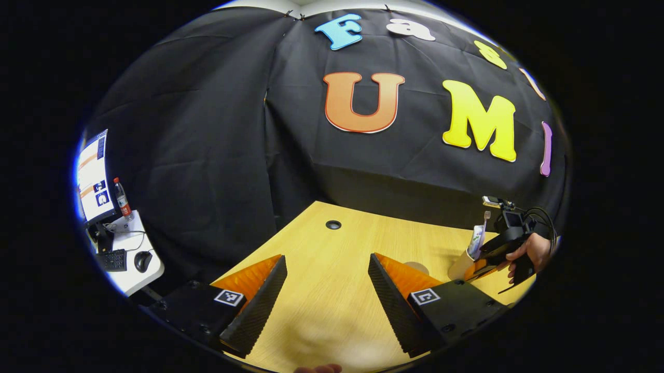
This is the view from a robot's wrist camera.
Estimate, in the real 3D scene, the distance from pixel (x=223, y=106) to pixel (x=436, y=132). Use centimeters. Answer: Somewhere around 84.6 centimeters.
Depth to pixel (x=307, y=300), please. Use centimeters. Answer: 24.5 centimeters from the camera.
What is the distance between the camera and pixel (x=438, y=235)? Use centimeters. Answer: 45.7 centimeters.
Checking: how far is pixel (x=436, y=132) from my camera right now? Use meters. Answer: Around 0.481 meters.
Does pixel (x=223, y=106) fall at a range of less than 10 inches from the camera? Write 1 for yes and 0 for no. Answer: 0
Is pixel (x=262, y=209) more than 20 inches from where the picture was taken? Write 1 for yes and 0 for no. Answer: 1
